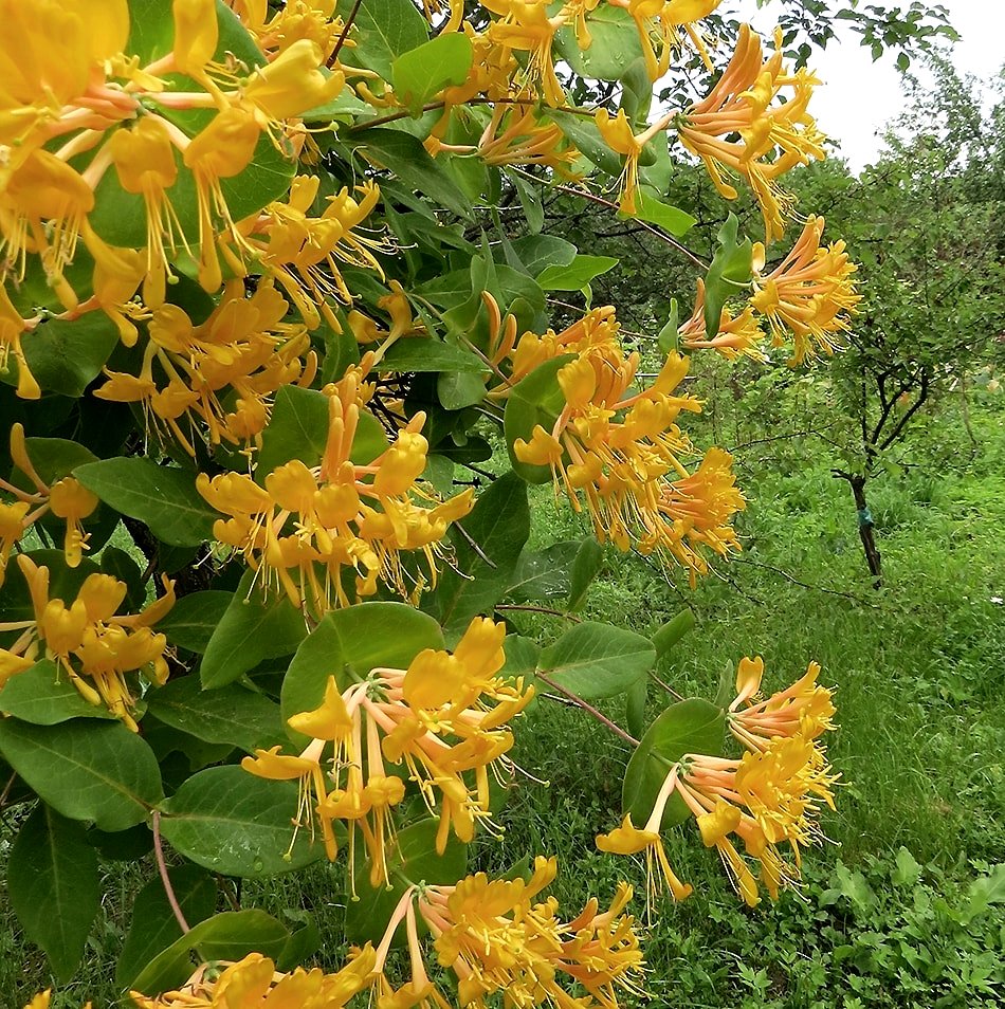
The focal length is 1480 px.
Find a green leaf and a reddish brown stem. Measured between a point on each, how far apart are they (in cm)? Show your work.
Green leaf: at (54, 887), depth ≈ 52.4 cm
Reddish brown stem: at (165, 875), depth ≈ 52.2 cm
Gap across the image ≈ 4.0 cm
Depth gap = 52.4 - 52.2 = 0.2 cm
Total distance = sqrt(gap across the image^2 + depth gap^2) = sqrt(4.0^2 + 0.2^2) = 4.0 cm
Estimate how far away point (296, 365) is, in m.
0.53
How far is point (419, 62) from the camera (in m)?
0.54
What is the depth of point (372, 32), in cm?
58.0
